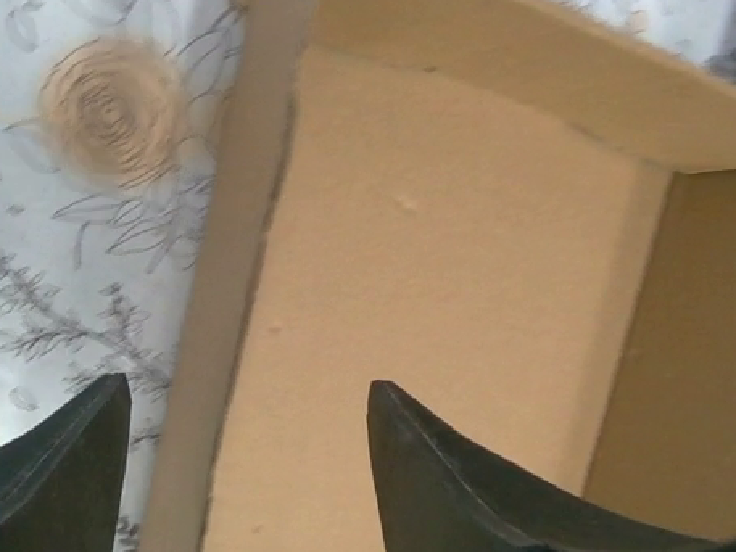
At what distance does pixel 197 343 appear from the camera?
18.6 cm

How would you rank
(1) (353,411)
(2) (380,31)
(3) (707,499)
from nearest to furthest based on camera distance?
(2) (380,31) → (1) (353,411) → (3) (707,499)

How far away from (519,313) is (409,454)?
15.4cm

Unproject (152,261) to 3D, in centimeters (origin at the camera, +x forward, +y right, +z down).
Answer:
(19.1, -6.2, -0.4)

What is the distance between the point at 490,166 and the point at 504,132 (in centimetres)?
1.2

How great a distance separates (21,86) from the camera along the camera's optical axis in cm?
16.8

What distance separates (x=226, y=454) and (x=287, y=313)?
0.158 ft

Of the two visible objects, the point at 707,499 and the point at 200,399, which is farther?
the point at 707,499

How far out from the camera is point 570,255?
0.270 m

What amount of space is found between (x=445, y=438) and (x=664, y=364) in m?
0.194

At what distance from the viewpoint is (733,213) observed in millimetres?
269

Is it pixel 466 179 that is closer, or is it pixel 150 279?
pixel 150 279

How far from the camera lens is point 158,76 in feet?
0.609

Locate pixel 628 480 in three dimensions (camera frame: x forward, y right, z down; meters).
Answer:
(0.279, 0.099, 0.079)

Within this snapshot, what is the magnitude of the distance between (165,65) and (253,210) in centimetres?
5.3

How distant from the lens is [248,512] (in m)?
0.217

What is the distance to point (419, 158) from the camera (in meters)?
0.231

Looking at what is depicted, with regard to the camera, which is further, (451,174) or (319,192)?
(451,174)

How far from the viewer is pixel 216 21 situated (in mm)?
192

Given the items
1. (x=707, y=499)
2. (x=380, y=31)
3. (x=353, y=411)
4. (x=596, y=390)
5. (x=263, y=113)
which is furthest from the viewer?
(x=596, y=390)

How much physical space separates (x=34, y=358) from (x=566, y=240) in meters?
0.189

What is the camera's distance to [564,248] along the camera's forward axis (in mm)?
268

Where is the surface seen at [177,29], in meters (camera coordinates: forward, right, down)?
(0.187, -0.052, -0.068)
